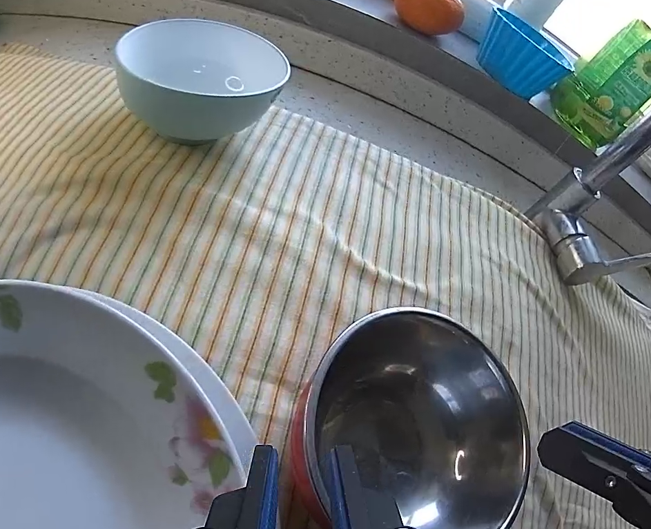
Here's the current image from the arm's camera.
Operator: How much distance separates the camera from the surface at (326, 143), in centimetres? Number only.
Robot: 31.6
Operator: Relative to the camera, is the surface at (202, 326) nearer than the surface at (505, 311)?
Robot: yes
Operator: Can you tell how far the surface at (445, 262) is from the camera, in centimetres? Number only.
Robot: 28.9
Operator: need distance the surface at (202, 326) to the surface at (445, 262)
Give it in centimetres. Number only.
Robot: 17.2
Operator: how far away is the surface at (355, 72) from the camera in this shot
Give it in centimetres. Number only.
Robot: 42.9
Operator: What's the camera depth reading for the surface at (369, 202), in centimetres? Number only.
Robot: 29.2
Operator: Say the depth of the surface at (270, 465). Give it in centimetres. Number only.
Robot: 10.1
